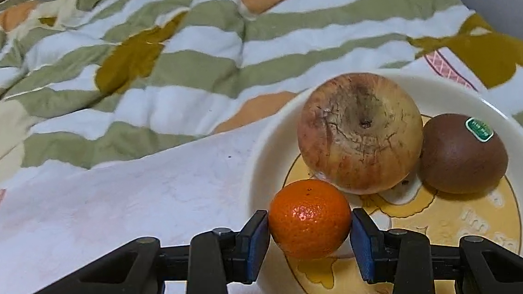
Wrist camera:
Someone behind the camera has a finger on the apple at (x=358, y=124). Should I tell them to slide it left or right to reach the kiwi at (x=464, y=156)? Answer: Right
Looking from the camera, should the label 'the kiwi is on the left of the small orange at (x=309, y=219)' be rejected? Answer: Yes
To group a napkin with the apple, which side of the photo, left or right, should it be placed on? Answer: Right
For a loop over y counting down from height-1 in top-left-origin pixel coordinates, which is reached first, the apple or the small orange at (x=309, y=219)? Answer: The small orange
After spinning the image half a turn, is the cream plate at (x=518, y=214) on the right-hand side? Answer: No
